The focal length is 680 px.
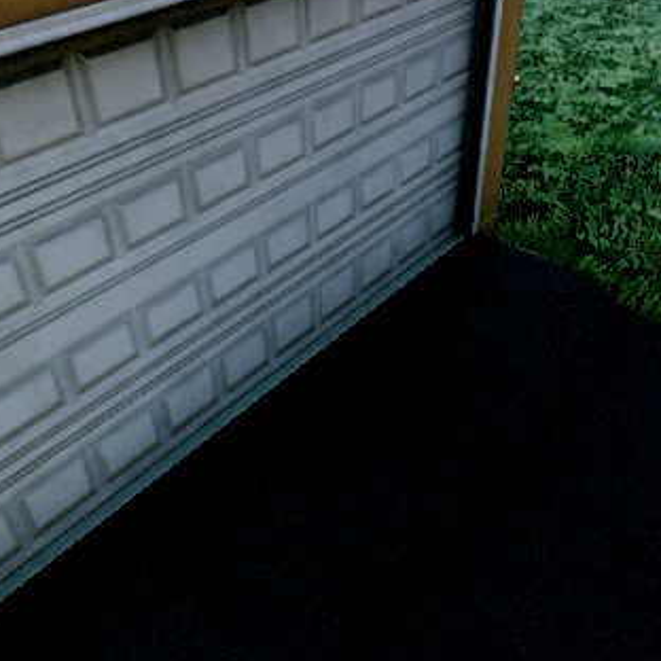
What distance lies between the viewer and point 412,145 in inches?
206

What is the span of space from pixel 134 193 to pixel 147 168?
14 centimetres

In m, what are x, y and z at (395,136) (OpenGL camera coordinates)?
(0.41, 1.37, -5.00)

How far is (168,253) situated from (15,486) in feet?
4.77

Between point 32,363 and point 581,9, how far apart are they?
1392 cm

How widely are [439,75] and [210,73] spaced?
2.31m

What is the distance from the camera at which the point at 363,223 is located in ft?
16.6

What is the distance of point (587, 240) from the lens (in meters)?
6.98

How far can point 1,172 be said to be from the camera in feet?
8.77

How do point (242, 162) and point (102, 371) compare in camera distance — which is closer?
point (102, 371)

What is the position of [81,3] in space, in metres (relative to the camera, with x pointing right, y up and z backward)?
(-1.00, 1.30, -2.62)

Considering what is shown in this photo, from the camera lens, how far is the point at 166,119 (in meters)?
3.29

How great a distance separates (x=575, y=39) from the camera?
1287 cm

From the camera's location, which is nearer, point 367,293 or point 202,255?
point 202,255

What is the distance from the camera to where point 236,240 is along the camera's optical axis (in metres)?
3.99

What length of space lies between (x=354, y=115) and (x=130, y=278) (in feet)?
6.44

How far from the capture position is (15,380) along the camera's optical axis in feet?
10.0

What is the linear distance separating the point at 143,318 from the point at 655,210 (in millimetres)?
5415

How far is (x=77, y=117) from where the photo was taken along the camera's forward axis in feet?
9.46

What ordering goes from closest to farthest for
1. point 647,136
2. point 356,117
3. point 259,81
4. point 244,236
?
point 259,81, point 244,236, point 356,117, point 647,136

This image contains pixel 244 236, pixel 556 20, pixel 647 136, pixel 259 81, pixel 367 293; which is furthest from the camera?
pixel 556 20

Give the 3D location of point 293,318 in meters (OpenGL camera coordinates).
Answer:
(-0.29, 0.08, -4.75)

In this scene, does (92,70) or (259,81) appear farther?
(259,81)
